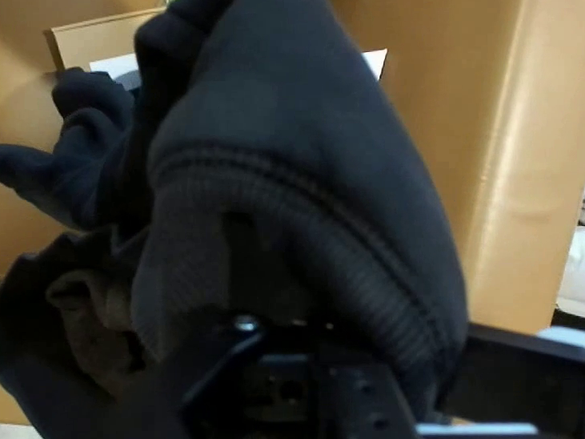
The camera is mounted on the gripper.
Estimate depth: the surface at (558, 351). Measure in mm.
117

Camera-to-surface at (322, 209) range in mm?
123

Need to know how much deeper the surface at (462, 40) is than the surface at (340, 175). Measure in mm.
481

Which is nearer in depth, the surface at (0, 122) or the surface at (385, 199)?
surface at (385, 199)

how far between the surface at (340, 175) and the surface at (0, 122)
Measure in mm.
824

